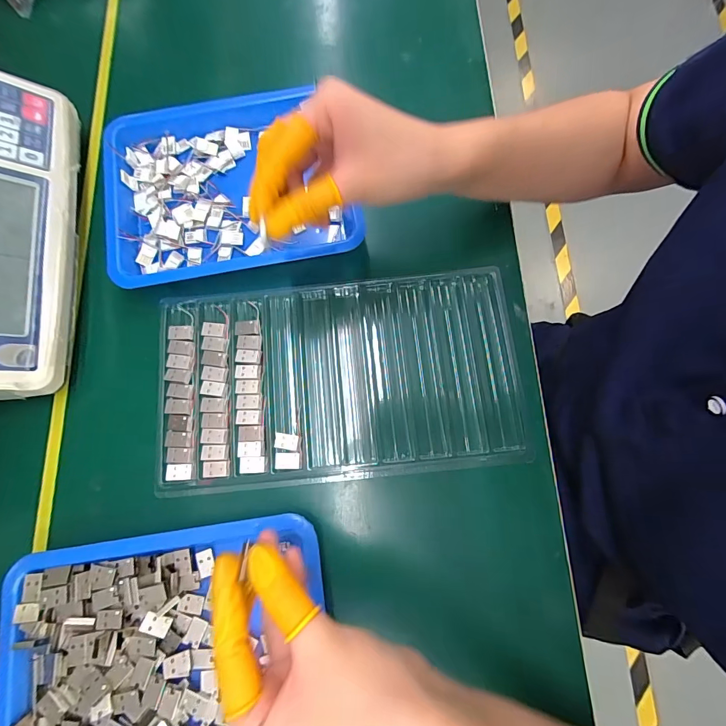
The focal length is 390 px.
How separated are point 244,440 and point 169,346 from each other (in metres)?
0.102

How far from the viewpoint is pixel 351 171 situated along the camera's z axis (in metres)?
0.227

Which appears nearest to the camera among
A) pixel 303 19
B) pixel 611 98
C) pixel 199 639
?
pixel 199 639

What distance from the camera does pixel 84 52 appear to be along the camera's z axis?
455mm

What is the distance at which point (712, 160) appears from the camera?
0.235 m

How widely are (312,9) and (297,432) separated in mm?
458

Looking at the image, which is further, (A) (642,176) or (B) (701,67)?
(A) (642,176)

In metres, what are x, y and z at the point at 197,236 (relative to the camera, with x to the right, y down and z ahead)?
(-0.149, -0.114, 0.347)

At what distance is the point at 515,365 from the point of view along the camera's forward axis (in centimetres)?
32.5

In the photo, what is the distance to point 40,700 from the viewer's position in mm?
256

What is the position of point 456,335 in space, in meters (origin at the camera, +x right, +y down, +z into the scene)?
(0.081, -0.024, 0.334)

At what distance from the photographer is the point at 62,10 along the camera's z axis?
432 mm

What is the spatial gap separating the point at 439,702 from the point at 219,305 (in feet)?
0.988

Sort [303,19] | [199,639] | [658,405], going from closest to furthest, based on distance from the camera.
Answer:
1. [658,405]
2. [199,639]
3. [303,19]

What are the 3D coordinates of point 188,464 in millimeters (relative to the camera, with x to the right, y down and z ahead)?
(-136, 79, 300)

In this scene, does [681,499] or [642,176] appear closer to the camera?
[681,499]

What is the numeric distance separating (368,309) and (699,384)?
228 mm

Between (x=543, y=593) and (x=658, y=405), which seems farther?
(x=543, y=593)

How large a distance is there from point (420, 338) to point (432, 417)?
2.72 inches

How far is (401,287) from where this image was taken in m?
0.334

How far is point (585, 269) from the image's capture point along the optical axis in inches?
42.99

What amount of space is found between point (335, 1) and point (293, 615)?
0.558 metres

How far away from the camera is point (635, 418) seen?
10.35 inches
